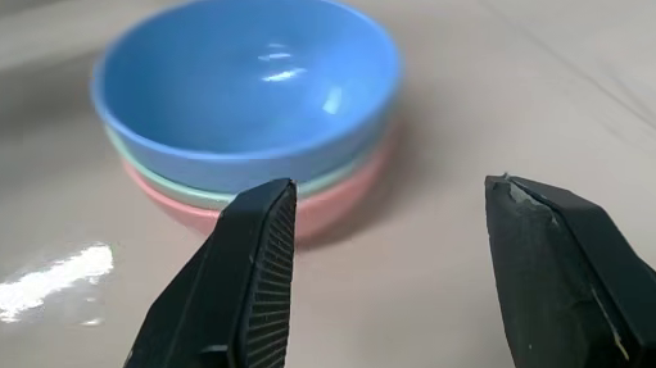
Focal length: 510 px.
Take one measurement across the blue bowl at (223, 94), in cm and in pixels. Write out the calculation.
Actual span ≈ 12.8 cm
Edges: (99, 115), (399, 66)
Span in the image = √((399 − 99)² + (115 − 66)²) = 304 px
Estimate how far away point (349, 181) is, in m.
0.212
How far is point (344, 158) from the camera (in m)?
0.204
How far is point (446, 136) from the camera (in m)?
0.304
